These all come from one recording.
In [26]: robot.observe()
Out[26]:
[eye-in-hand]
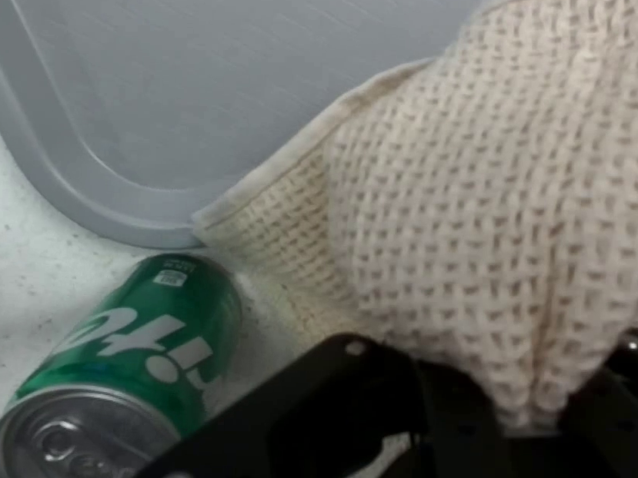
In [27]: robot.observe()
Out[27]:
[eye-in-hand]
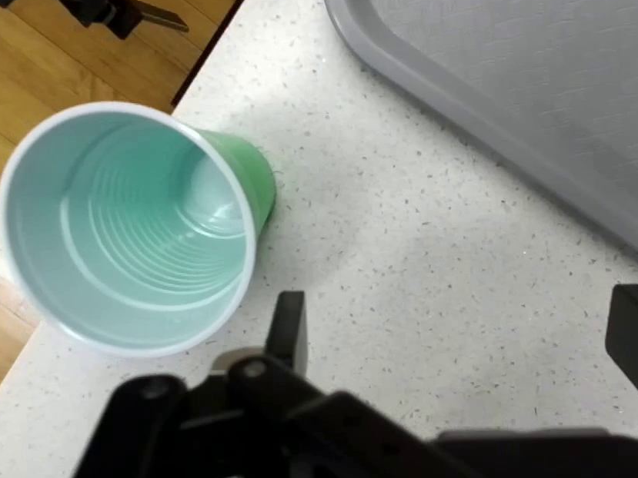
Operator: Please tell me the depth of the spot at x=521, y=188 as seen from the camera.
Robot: Its depth is about 29.2cm.
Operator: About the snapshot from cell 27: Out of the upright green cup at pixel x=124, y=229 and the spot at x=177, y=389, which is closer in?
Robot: The spot at x=177, y=389, by the look of it.
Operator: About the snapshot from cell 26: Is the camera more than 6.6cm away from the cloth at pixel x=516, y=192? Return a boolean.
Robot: True
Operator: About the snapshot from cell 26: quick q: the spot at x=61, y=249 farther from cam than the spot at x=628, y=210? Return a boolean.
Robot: True
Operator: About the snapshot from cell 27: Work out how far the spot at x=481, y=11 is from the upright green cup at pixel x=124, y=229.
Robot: Estimated: 20.0cm.
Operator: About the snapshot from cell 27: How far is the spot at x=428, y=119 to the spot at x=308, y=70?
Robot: Just about 6.7cm.
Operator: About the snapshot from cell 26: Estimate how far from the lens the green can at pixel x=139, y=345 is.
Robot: The depth is 16.9cm.
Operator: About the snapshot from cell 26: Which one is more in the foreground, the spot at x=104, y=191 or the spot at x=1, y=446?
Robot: The spot at x=1, y=446, by the look of it.
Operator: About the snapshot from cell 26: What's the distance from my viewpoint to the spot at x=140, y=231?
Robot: The depth is 22.7cm.
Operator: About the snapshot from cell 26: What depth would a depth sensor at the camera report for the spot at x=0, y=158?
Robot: It's 23.5cm away.
